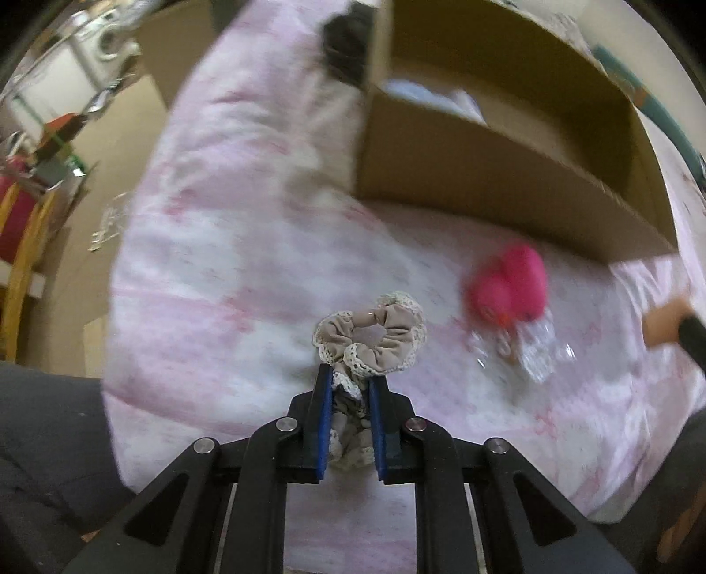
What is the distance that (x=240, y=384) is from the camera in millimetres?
121

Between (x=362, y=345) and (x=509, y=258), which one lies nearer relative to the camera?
(x=362, y=345)

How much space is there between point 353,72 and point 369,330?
0.249m

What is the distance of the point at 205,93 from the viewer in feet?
0.641

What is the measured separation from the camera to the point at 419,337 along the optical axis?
0.111m

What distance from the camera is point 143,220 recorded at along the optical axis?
0.148 metres

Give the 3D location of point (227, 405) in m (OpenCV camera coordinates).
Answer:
(-0.058, 0.050, 0.113)

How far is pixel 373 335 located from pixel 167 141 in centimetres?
27.2

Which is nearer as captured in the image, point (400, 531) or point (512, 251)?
point (400, 531)

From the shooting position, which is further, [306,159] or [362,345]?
[306,159]

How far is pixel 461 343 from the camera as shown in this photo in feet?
0.467

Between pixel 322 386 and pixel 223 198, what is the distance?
0.424 feet

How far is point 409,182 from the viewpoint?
0.134m

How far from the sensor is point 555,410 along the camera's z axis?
0.434ft

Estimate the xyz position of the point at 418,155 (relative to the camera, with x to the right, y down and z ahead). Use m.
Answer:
(0.031, -0.065, 0.108)

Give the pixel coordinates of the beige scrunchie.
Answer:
(371,340)

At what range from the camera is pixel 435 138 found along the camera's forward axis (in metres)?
0.093

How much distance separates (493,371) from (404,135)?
13.4 centimetres
